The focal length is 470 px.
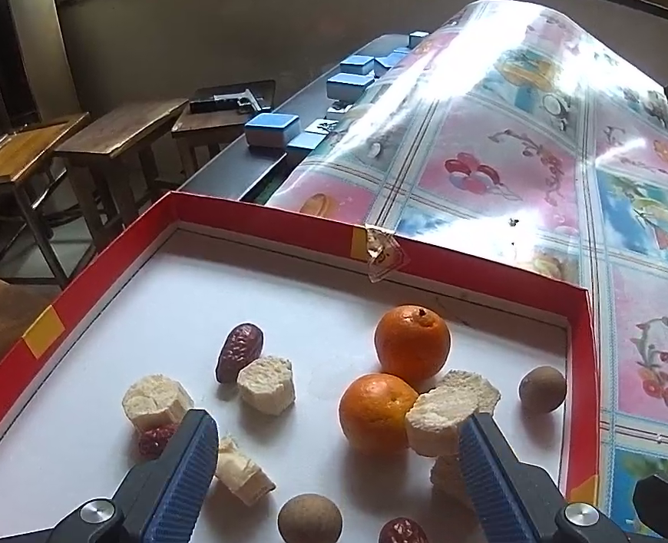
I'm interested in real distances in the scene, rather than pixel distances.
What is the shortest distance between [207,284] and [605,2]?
1.338m

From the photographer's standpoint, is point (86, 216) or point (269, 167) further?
point (86, 216)

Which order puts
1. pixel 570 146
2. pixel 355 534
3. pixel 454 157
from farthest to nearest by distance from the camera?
pixel 570 146, pixel 454 157, pixel 355 534

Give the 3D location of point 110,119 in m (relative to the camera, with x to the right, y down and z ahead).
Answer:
(-0.684, -0.478, 1.288)

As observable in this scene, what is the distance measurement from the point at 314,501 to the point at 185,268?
0.173m

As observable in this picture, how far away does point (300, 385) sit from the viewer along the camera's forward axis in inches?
8.32

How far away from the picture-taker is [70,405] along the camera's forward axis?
7.87 inches

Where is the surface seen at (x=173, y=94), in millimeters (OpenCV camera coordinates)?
(-595, -668, 1616)

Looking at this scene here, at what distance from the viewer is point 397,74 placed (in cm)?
42.9

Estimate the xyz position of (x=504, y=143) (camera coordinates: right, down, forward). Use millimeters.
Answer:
(144, -111, 375)

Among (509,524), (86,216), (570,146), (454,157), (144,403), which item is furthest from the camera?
(86,216)

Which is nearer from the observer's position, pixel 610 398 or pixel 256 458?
pixel 256 458

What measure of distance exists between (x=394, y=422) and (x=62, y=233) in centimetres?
181.5

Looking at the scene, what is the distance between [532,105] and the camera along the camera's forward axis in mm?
409

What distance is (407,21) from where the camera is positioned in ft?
4.073

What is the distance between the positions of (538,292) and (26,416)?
0.276m

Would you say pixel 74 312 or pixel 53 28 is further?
pixel 53 28

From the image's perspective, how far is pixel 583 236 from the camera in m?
0.310

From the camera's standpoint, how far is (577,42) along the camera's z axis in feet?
1.667

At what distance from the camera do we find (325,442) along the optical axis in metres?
0.188

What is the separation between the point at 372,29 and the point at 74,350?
4.378ft

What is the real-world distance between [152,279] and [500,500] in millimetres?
237

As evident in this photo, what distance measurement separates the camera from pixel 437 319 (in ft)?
0.661
